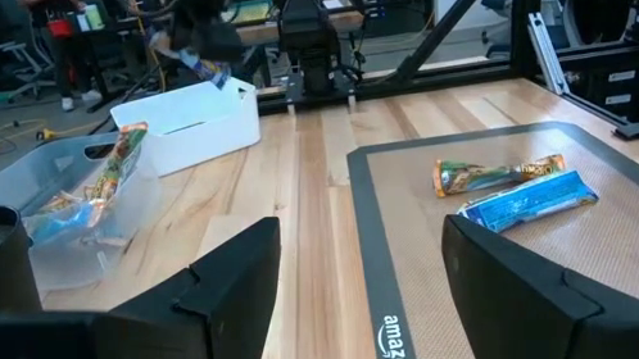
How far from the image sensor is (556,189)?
1.191 feet

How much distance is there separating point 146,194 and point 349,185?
0.241 m

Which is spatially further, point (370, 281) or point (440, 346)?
point (370, 281)

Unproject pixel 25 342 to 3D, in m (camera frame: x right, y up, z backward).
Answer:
(-0.025, -0.014, -0.036)

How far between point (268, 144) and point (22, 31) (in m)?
4.971

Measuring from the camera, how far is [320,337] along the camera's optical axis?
0.294 metres

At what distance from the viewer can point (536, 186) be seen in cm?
36.1

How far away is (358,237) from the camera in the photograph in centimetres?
38.4

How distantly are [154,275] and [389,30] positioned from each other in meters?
2.860

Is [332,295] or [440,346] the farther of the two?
[332,295]

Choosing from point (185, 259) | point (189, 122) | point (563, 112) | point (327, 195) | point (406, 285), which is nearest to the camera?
point (406, 285)

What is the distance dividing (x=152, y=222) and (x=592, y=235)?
0.433 meters

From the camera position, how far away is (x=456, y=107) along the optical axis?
636 mm

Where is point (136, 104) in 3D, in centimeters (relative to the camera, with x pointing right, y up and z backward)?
(-28.1, 11.6, -63.7)

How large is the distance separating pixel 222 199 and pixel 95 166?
0.589ft

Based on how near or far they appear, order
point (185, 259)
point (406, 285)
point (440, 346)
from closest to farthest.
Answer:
point (440, 346) → point (406, 285) → point (185, 259)

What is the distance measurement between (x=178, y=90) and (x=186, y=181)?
189 millimetres

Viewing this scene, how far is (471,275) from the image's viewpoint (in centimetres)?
8.8

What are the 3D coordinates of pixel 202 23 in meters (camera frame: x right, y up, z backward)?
(-0.137, 0.182, -0.479)

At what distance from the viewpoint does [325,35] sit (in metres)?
0.668

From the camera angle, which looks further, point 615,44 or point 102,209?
point 615,44

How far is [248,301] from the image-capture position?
7.9cm

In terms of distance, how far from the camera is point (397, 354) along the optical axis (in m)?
0.271
